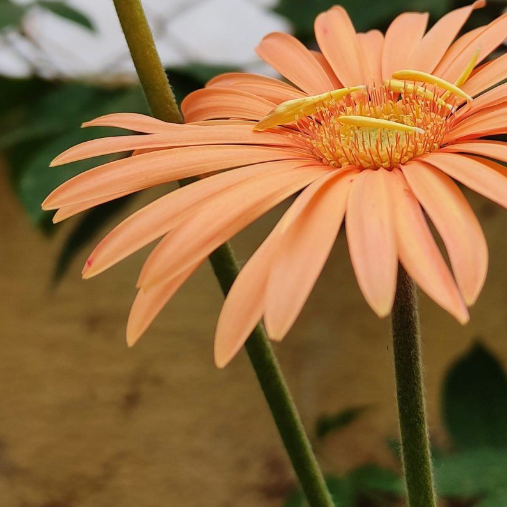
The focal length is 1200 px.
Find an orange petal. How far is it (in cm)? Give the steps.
Position in the image: (151, 175)
Opposite edges: (46, 201), (278, 149)
Size in pixels = √((278 - 46)² + (201 - 149)²) = 238 px
True size ≈ 2.7 cm
Depth = focal length × true size / size in pixels = 1200 × 2.7 / 238 = 13.6 cm
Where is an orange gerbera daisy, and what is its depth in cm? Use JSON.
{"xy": [375, 165], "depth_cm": 14.4}
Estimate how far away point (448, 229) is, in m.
0.124
